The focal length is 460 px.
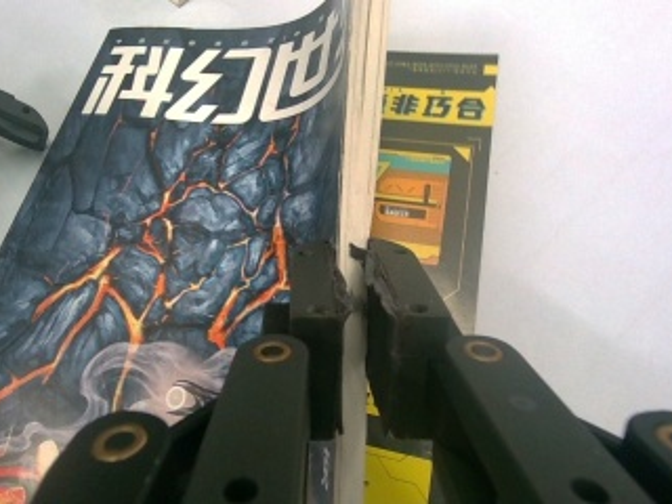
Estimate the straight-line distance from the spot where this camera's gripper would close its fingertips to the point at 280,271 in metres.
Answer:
0.054

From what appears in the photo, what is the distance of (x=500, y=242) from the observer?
0.546 ft

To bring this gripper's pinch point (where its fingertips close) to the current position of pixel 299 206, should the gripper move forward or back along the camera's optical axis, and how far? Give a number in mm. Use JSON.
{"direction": "forward", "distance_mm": 58}

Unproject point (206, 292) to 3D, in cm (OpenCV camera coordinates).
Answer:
(-4.7, 1.5, 16.4)

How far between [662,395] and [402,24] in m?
0.177

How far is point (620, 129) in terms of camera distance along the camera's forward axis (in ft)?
0.590

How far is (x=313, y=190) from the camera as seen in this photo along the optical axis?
0.563ft

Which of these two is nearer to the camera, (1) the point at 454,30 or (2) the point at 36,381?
(2) the point at 36,381

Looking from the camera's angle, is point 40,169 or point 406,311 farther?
point 40,169

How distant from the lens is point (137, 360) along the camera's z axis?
0.157m

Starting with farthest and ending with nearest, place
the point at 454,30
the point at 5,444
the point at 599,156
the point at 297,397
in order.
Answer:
the point at 454,30 > the point at 599,156 > the point at 5,444 > the point at 297,397

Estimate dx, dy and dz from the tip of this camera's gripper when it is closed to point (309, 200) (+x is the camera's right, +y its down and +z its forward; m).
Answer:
(-0.012, -0.026, 0.057)

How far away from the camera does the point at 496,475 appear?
2.04 inches

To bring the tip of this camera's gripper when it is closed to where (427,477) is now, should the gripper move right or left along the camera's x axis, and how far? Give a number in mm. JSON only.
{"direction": "right", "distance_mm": 22}

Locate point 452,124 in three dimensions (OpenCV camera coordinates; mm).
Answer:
(46, -51, 185)

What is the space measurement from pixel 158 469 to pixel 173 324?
11.7cm

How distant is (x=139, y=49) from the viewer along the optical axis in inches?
8.66

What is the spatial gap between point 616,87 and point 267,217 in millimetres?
148

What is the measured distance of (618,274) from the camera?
0.520ft

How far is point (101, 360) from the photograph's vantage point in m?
0.158

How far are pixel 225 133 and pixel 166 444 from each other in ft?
0.521

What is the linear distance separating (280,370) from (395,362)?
0.069 ft

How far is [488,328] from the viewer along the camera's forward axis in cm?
15.5

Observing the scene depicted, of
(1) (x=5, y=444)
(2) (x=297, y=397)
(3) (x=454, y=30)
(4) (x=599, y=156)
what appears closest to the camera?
(2) (x=297, y=397)

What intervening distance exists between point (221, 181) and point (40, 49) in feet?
0.471

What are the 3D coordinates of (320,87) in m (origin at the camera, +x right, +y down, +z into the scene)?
(-0.007, -0.070, 0.194)

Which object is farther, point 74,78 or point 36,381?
point 74,78
